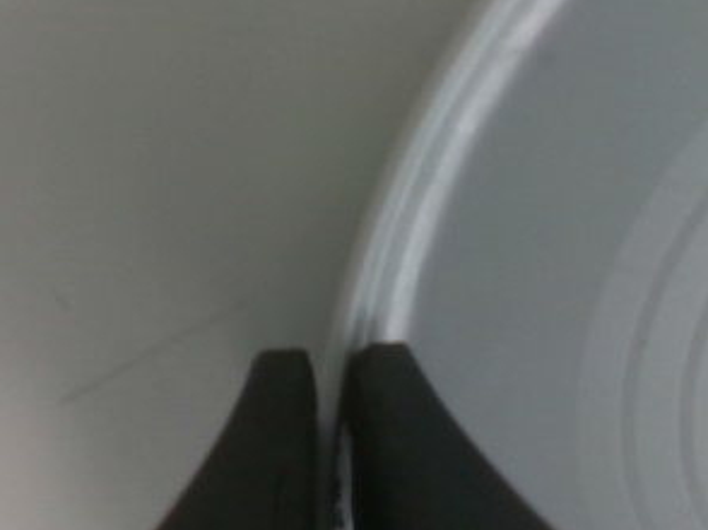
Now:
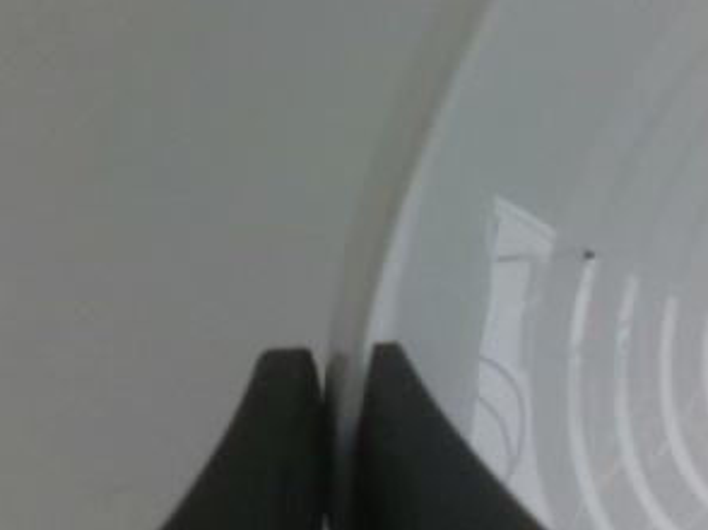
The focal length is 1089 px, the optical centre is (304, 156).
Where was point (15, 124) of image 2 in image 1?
out of view
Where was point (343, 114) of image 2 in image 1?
out of view
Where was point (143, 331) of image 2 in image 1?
out of view
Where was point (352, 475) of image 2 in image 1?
on the gripper
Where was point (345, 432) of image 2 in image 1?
on the gripper
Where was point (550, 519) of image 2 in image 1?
on the gripper
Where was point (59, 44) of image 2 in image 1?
out of view
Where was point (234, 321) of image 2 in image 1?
out of view
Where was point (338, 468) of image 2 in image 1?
on the gripper
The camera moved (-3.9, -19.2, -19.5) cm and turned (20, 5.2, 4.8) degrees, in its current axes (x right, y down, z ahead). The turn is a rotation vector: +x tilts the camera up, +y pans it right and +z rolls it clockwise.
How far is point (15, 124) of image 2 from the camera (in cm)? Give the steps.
Match in image 1: out of view, so can't triangulate
Depth: about 26.4 cm
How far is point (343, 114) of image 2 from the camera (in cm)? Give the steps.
Match in image 1: out of view, so can't triangulate
Depth: about 28.1 cm
